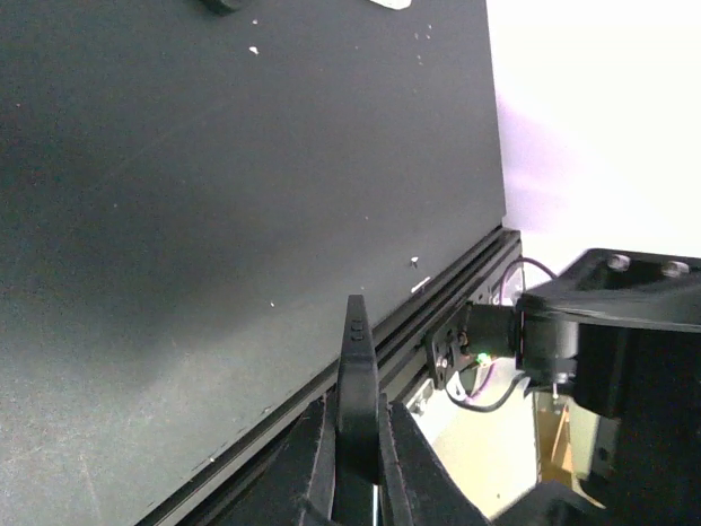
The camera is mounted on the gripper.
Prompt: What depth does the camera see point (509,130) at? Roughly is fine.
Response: 734 millimeters

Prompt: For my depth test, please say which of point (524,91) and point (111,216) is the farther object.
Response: Point (524,91)

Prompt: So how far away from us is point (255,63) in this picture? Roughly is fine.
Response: 280 millimeters

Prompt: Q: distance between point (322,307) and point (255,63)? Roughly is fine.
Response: 172 millimeters

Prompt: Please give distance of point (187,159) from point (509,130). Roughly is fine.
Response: 627 millimeters

